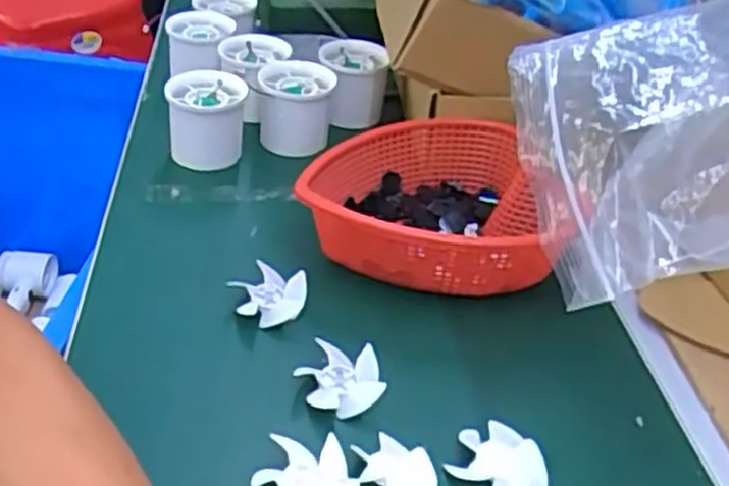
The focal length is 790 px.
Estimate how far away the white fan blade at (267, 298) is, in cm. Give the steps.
Edge pixels: (226, 285), (307, 285)
True size ≈ 4.4 cm
Size in the image = 307 - 226 = 81 px
Distance = focal length × true size / size in the image = 790 × 4.4 / 81 = 42.9 cm
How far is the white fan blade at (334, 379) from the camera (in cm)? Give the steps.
Edge pixels: (293, 375), (379, 375)
True size ≈ 4.2 cm
Size in the image = 379 - 293 = 86 px
Distance = focal length × true size / size in the image = 790 × 4.2 / 86 = 38.6 cm
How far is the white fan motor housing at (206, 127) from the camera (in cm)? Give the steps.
Edge pixels: (206, 70), (206, 172)
True size ≈ 7.3 cm
Size in the image = 172 - 70 = 102 px
Distance = focal length × true size / size in the image = 790 × 7.3 / 102 = 56.5 cm
